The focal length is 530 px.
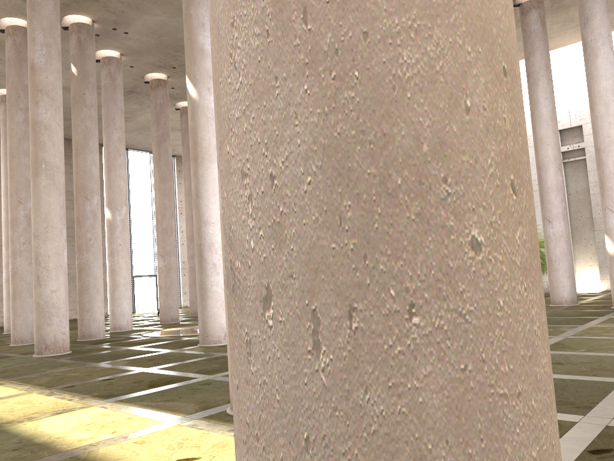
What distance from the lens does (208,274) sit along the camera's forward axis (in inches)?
509

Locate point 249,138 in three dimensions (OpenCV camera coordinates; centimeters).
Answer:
(-13, -20, 117)

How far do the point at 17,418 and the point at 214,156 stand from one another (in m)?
8.04

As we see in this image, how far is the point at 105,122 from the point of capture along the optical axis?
784 inches

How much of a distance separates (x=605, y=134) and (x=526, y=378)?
656 inches

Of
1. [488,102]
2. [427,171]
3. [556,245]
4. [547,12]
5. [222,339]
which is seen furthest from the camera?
[547,12]

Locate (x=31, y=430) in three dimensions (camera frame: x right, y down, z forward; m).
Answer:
(-3.06, 2.22, 5.91)

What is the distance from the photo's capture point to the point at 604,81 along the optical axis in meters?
15.4

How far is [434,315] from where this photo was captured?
3.32 feet

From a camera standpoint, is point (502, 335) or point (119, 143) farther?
point (119, 143)

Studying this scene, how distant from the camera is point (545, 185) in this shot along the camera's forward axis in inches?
691

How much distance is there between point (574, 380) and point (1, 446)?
6.45 m

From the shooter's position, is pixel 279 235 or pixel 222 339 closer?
pixel 279 235

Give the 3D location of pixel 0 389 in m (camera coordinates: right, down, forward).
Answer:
(-4.98, 2.59, 8.66)

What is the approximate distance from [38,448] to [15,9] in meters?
16.1

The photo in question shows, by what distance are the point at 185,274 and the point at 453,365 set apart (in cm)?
3641

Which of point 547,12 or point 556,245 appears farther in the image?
point 547,12

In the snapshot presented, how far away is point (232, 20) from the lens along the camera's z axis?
1.22 m

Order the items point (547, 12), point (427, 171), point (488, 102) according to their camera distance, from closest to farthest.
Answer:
point (427, 171) → point (488, 102) → point (547, 12)

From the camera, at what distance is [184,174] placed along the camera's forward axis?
2610cm

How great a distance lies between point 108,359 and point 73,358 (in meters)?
1.24

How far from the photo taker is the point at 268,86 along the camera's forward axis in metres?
1.13

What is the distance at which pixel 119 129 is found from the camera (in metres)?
20.0
